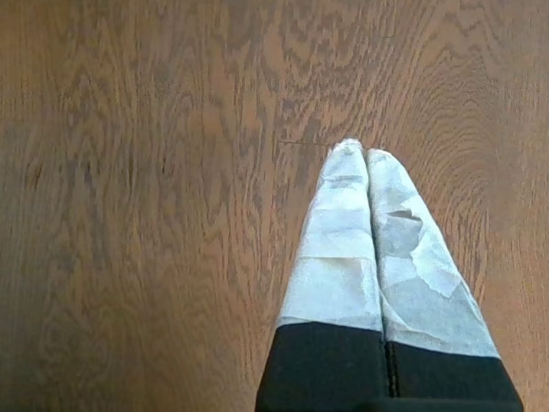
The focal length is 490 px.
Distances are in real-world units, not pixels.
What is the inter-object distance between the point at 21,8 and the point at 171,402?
0.491 metres

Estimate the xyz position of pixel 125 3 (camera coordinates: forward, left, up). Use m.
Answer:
(0.584, 0.173, 0.237)

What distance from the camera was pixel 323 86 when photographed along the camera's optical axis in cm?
57.0

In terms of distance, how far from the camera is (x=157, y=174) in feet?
1.923

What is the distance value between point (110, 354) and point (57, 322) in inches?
2.80

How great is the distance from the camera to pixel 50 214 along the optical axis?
1.953 feet

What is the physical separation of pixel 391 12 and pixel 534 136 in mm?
223

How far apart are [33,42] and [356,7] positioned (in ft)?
1.246

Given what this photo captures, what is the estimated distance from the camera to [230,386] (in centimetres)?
58.6

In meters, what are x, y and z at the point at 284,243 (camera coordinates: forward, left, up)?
(0.578, -0.013, -0.043)

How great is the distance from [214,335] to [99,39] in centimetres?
37.0

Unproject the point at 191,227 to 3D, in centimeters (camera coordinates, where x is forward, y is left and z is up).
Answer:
(58.4, 9.4, -2.5)

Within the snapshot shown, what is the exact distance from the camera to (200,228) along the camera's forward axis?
0.584 m

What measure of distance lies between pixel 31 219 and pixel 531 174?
0.587 metres

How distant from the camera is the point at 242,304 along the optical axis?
1.911 feet

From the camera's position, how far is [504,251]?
56.2cm

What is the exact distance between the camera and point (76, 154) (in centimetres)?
59.2

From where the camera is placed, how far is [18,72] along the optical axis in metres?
0.594
